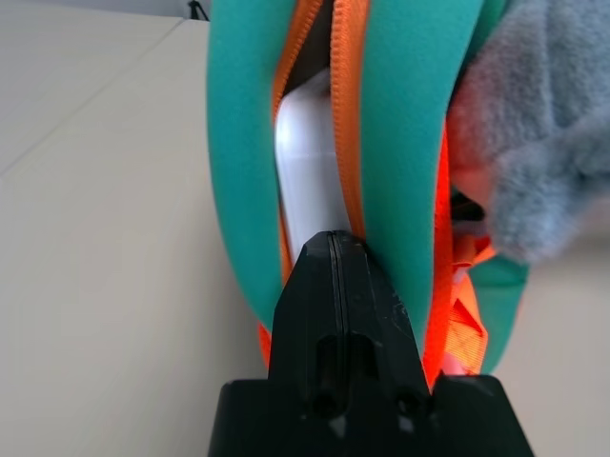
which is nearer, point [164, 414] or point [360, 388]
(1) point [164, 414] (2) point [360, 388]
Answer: 2
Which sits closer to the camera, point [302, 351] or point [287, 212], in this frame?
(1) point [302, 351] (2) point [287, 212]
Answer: 1
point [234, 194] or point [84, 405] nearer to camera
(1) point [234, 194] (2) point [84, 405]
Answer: 1
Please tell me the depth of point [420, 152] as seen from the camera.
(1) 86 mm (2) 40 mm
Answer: 1
